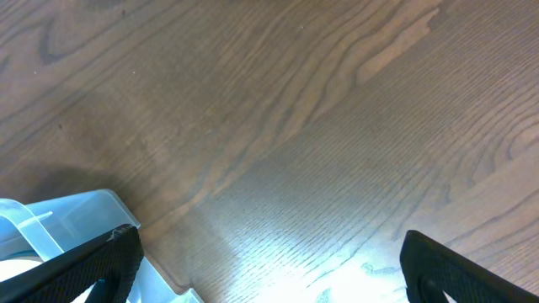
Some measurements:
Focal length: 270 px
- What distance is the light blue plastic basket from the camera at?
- Its depth is about 22.0 cm.
